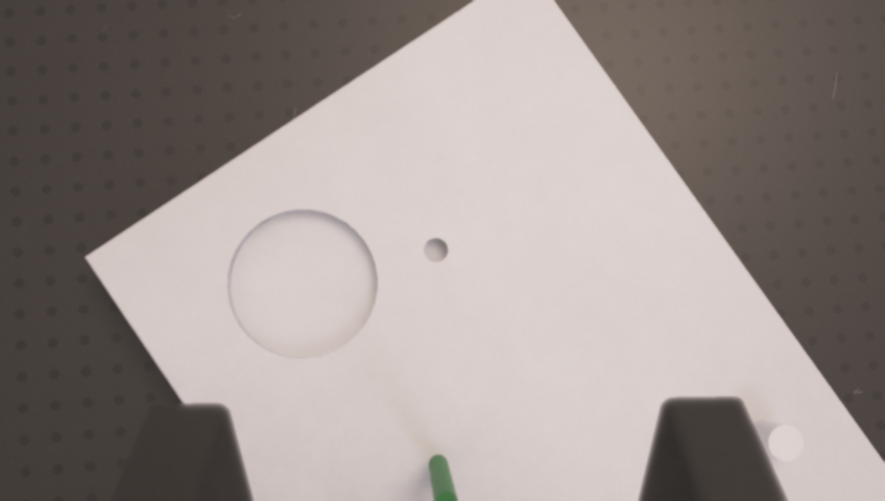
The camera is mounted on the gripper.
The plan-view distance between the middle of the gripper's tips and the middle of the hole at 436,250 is 3 centimetres.
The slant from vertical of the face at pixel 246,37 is 90 deg.
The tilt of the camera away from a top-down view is 5 deg.
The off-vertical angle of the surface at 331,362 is 90 deg.
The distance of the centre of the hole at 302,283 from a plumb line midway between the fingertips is 4 centimetres.
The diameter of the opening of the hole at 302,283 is 4 centimetres.
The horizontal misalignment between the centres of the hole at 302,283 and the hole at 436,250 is 3 centimetres.
